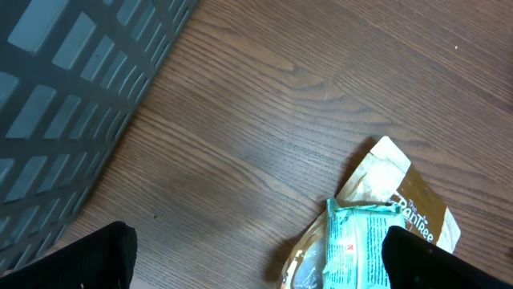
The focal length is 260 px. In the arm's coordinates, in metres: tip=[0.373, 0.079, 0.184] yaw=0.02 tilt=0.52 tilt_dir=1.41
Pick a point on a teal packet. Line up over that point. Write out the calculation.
Teal packet: pixel (358, 224)
Where the gripper would land: (238, 184)
Error right in the image ≈ 0.114 m
Error up in the image ≈ -0.033 m
Image right, in the arm's axes = (cos(yaw), sin(yaw)) = (cos(0.02), sin(0.02)) = (1.000, 0.020)
Image up, in the arm's axes = (-sin(yaw), cos(yaw)) = (-0.020, 1.000)
Move = error right × image right + error up × image up = 0.114 × (1.000, 0.020) + (-0.033) × (-0.020, 1.000) = (0.115, -0.031) m
New position = tip + move = (0.373, 0.079) + (0.115, -0.031) = (0.488, 0.048) m
Length of the move = √(0.115² + (-0.031)²) = 0.119 m
Already lined up (within 0.02 m)? 0.119 ≥ 0.02, so no
